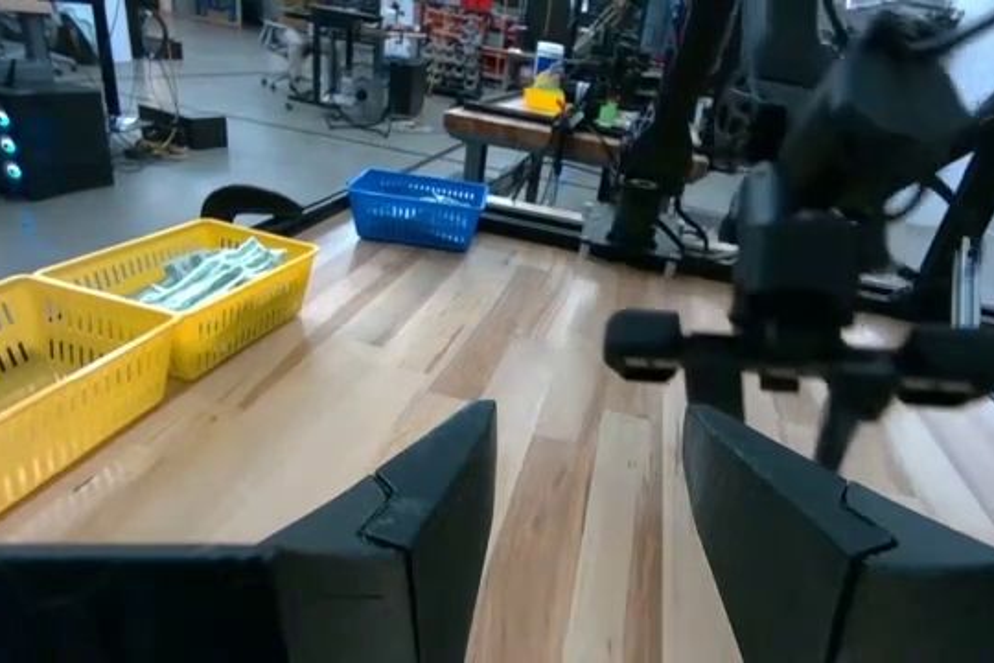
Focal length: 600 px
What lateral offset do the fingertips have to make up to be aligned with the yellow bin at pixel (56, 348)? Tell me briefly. 31.9 cm to the left, roughly.
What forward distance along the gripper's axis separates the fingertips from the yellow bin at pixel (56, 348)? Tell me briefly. Around 25.3 cm forward.
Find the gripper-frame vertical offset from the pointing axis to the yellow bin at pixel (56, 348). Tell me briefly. It's 8.0 cm down in the gripper's frame.
